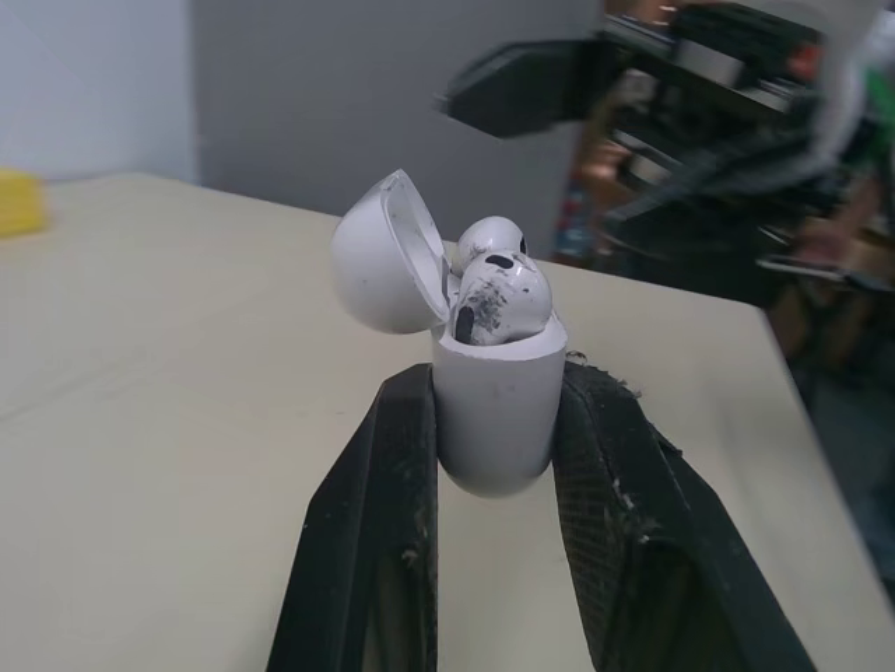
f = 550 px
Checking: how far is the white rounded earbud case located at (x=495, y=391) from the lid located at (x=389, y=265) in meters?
The distance is about 0.022 m.
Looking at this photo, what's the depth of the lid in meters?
Somewhere near 0.074 m.
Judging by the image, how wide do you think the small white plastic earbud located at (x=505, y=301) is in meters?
Roughly 0.013 m.
